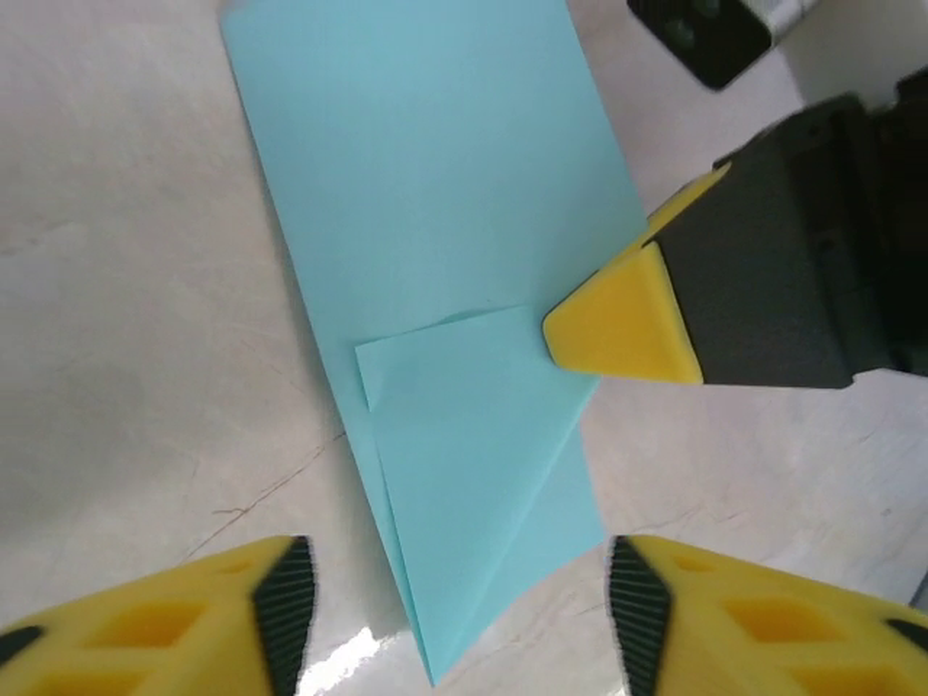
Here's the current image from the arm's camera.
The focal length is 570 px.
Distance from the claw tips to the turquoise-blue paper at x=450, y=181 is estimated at 13 cm.
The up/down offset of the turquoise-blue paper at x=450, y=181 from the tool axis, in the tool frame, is 4 cm up.
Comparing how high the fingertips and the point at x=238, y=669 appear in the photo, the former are higher.
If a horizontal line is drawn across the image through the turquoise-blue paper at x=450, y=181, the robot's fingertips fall below it.
